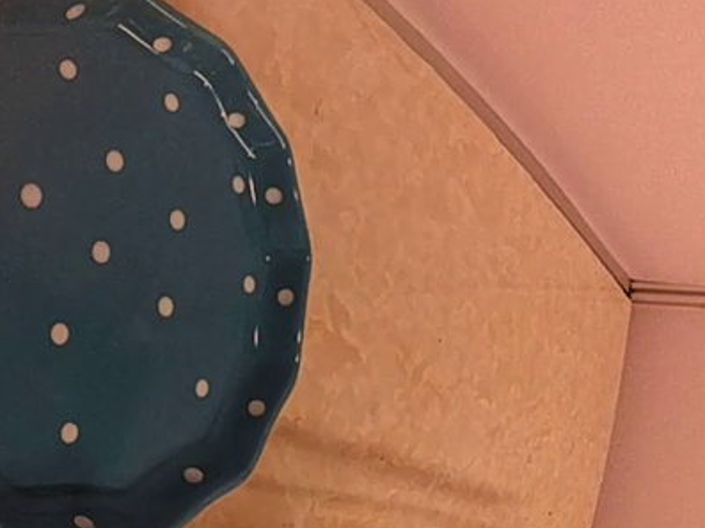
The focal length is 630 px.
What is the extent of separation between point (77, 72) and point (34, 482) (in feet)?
0.458

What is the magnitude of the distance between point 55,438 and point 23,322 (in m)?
0.040

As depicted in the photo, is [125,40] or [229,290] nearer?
[125,40]

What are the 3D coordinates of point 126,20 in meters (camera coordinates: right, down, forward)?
(-0.079, -0.090, 0.206)

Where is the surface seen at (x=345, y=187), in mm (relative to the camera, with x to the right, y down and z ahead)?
(-4, -45, 372)

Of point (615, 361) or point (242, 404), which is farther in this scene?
point (615, 361)

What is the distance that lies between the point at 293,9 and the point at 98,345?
0.227 m

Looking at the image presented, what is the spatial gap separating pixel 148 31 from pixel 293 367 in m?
0.150

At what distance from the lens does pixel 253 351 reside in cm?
26.3

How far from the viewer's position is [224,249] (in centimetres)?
25.4

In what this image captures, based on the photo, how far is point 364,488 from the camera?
0.393 metres

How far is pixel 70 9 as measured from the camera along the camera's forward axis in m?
0.182

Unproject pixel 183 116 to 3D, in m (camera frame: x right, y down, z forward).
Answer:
(-0.065, -0.058, 0.235)

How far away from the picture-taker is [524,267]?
0.573 metres

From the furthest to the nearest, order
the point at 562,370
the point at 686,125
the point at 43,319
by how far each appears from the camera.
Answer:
the point at 562,370 > the point at 686,125 > the point at 43,319

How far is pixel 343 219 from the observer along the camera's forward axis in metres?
0.372

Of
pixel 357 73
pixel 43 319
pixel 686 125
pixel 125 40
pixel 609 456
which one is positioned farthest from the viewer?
pixel 609 456

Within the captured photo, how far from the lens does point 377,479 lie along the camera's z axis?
40.3 cm

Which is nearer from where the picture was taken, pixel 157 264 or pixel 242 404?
pixel 157 264

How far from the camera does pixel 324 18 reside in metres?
0.357

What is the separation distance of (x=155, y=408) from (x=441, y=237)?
28.4cm

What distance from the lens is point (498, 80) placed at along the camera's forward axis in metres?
0.516

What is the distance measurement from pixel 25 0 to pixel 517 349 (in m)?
0.501
